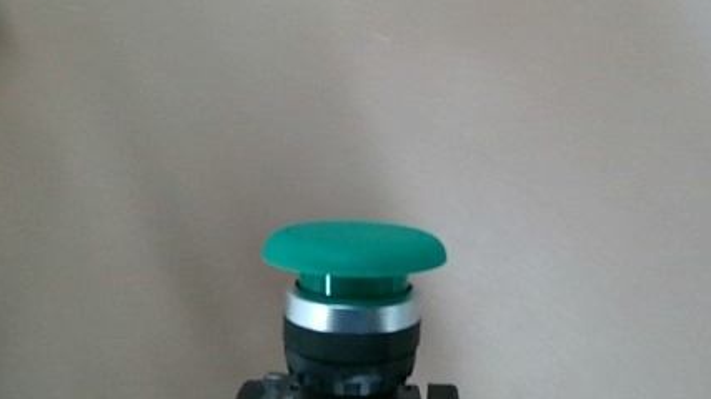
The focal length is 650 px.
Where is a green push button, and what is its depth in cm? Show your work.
Position in the image: (347, 260)
Edge pixels: (265, 261), (445, 261)
Size in pixels = 445 - 265 = 180 px
Real size ≈ 3.7 cm
Depth = focal length · real size / size in pixels = 650 · 3.7 / 180 = 13.4 cm
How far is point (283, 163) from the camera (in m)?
0.330
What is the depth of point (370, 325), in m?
0.125
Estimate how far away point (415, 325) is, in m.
0.132
